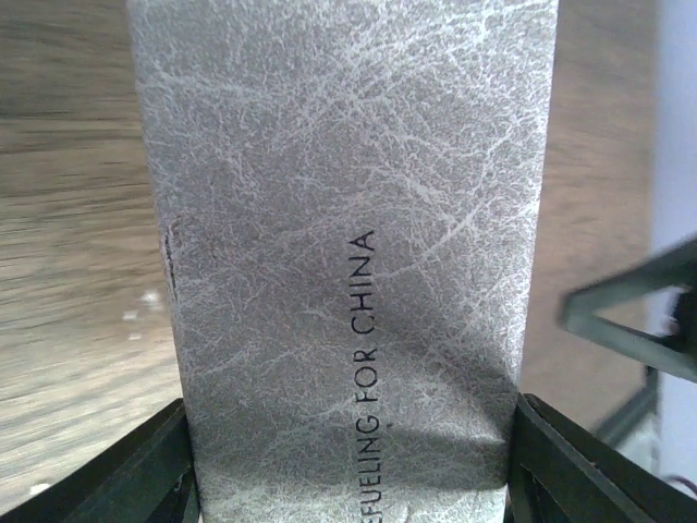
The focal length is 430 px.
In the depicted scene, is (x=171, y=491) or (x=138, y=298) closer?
(x=171, y=491)

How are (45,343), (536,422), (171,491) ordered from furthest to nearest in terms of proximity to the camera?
(45,343), (536,422), (171,491)

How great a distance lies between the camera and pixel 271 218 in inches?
2.73

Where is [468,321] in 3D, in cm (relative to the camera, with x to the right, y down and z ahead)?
(2.1, 1.0, 7.7)

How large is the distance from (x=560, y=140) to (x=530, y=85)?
1.246ft

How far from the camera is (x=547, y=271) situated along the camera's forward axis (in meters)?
0.404

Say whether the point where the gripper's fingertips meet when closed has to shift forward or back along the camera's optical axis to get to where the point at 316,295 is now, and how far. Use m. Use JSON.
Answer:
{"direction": "back", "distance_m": 0.021}

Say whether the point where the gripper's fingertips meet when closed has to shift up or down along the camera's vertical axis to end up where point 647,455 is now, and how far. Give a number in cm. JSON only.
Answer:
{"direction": "down", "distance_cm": 24.7}

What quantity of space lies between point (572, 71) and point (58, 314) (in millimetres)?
448

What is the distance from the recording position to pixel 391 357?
7.8 cm

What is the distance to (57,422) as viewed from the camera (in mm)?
172

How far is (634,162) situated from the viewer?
1.676 ft

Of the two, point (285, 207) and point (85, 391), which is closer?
point (285, 207)

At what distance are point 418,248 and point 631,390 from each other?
64.2 centimetres

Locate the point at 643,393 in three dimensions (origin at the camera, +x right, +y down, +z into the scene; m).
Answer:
(0.411, 0.182, 0.598)

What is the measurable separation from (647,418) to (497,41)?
72.8 centimetres

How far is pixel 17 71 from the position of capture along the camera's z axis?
0.155 metres

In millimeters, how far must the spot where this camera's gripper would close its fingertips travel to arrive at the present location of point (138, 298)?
134

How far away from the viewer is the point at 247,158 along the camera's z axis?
0.219 ft

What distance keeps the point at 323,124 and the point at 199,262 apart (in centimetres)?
3.0

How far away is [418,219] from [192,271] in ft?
0.127

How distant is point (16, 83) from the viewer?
15.5 centimetres

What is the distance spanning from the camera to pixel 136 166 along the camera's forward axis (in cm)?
18.2

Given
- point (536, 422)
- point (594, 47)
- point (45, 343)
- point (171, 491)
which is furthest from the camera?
point (594, 47)

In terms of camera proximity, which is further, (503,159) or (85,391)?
(85,391)

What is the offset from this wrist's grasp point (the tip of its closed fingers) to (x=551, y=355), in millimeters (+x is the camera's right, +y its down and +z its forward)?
(198, 56, 328)

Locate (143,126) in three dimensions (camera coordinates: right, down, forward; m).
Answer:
(-0.032, -0.021, 0.065)
